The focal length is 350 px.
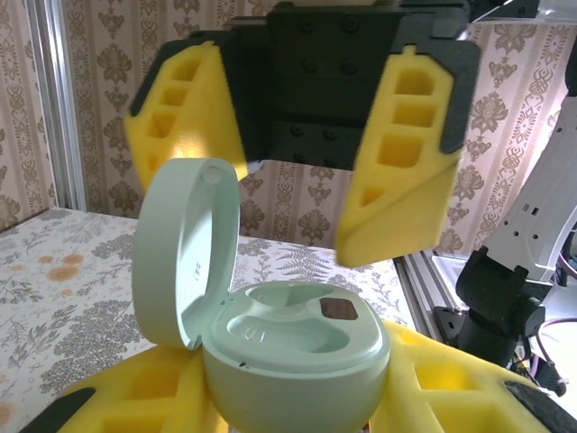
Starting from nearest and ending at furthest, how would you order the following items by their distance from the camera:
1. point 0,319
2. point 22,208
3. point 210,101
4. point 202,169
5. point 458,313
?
1. point 202,169
2. point 210,101
3. point 0,319
4. point 458,313
5. point 22,208

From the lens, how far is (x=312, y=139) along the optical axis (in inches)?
6.33

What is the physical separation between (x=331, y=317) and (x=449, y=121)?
5.7cm

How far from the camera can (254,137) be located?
0.160m

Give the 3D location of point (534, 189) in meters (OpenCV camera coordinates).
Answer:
(0.258, -0.029, 0.370)

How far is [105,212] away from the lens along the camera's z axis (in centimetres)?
79.3

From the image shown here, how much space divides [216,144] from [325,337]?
3.34 inches

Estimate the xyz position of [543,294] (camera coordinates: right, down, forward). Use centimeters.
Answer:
(27.7, 8.5, 38.2)

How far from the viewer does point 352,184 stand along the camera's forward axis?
88mm

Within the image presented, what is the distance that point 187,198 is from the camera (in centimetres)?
6.1

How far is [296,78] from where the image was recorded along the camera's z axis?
0.145 meters

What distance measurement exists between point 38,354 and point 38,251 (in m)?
0.249

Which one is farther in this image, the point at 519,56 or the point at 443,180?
the point at 519,56

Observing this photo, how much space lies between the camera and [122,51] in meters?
0.657

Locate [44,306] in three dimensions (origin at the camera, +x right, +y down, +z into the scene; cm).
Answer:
(-32.6, 11.7, 45.8)

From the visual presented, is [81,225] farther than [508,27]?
Yes

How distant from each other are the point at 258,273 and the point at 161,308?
0.539m

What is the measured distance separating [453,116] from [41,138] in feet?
2.666

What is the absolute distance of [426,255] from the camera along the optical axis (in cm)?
72.4

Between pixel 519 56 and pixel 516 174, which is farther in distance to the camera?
pixel 516 174

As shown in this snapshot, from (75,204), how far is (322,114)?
782mm

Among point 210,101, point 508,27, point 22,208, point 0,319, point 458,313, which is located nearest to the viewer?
point 210,101

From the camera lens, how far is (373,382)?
0.063 metres
